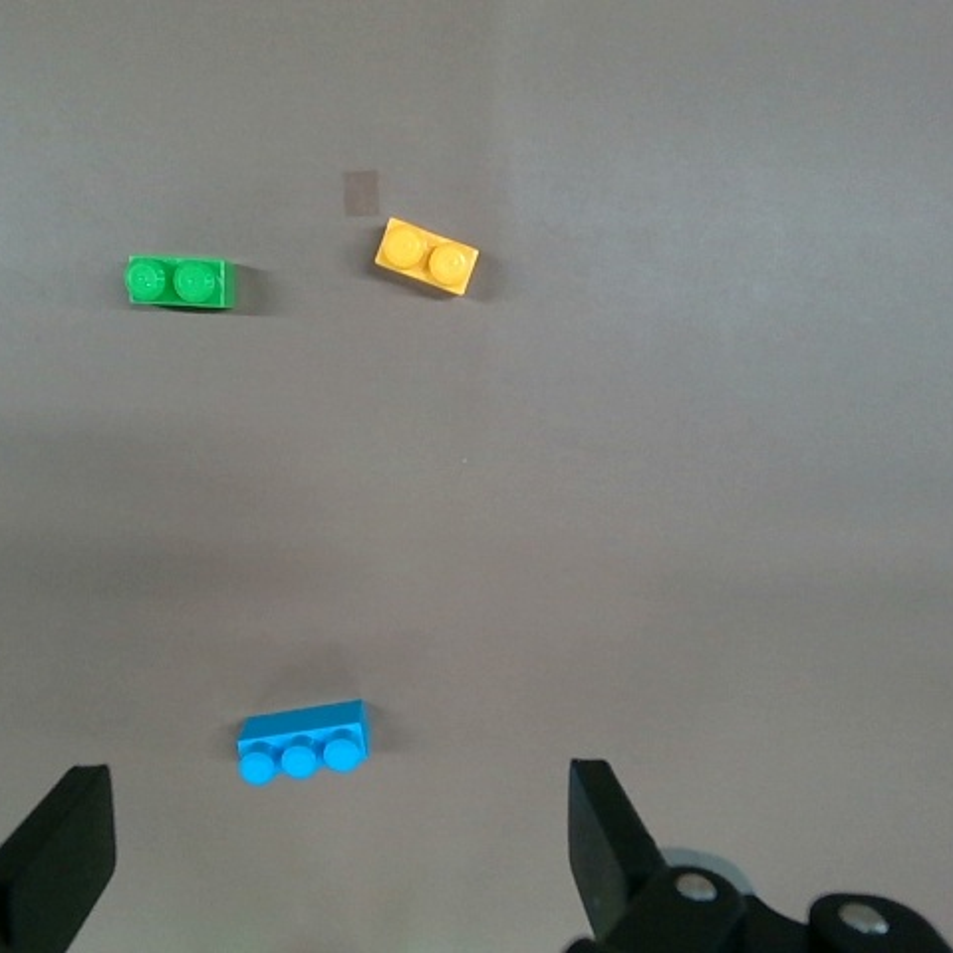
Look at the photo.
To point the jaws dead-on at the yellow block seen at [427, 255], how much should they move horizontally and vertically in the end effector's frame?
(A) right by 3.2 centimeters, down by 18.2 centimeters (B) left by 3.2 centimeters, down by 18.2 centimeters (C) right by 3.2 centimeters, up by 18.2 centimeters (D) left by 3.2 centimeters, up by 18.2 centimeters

C

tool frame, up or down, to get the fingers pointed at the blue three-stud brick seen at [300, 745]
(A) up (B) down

B

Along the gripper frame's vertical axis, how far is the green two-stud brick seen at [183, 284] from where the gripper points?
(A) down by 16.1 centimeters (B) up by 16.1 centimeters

B

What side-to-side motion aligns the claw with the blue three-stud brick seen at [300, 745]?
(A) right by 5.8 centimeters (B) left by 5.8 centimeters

B

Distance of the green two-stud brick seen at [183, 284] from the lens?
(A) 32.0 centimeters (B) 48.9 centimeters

B

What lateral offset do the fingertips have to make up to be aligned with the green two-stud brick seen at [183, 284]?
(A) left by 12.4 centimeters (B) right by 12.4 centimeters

A

